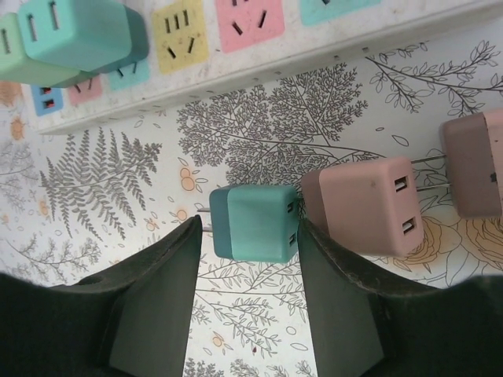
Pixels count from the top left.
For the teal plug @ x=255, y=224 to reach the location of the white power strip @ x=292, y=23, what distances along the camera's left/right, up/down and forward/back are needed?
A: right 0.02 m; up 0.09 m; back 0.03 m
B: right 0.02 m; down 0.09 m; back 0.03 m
A: right 0.02 m; up 0.09 m; back 0.03 m
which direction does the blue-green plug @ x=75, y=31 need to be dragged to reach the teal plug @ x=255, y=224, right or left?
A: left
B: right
B: right
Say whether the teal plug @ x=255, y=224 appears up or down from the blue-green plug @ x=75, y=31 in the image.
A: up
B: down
B: down
